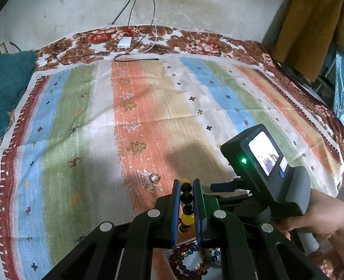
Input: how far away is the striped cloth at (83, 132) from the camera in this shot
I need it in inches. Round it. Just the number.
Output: 12
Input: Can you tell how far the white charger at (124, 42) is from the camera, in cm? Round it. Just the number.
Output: 68
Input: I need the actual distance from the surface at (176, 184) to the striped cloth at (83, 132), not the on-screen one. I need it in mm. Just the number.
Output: 290
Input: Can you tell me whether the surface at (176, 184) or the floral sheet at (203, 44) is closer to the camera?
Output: surface at (176, 184)
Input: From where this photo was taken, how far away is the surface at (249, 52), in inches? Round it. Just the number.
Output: 36
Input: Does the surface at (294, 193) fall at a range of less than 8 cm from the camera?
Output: no
